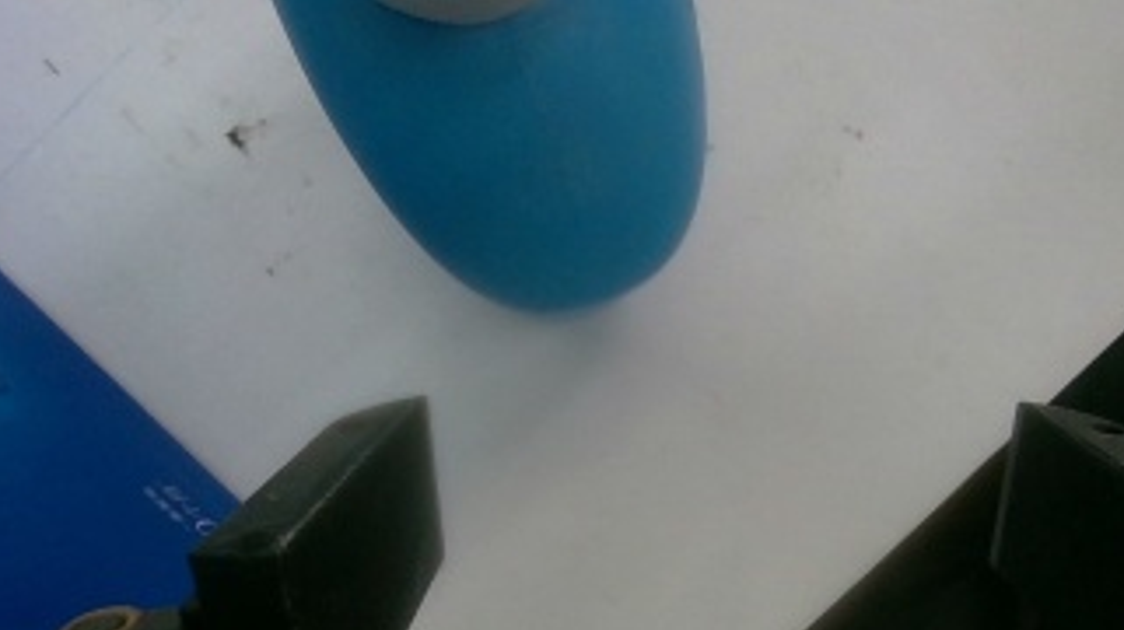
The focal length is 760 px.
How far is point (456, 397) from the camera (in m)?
0.260
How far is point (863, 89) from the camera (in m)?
0.258
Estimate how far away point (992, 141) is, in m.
0.265
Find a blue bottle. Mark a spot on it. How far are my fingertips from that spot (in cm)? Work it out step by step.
Where the fingertips would meet: pixel (709, 467), depth ≈ 11.4 cm
Blue bottle: pixel (523, 117), depth ≈ 8.8 cm
Ahead = object depth - fingertip depth = 8.8 - 11.4 = -2.6 cm
Right of the fingertips ≈ -2.4 cm
Down from the fingertips ≈ -4.2 cm
Total distance = √(ahead² + right² + down²) = √((-2.6)² + (-2.4)² + (-4.2)²) = 5.5 cm
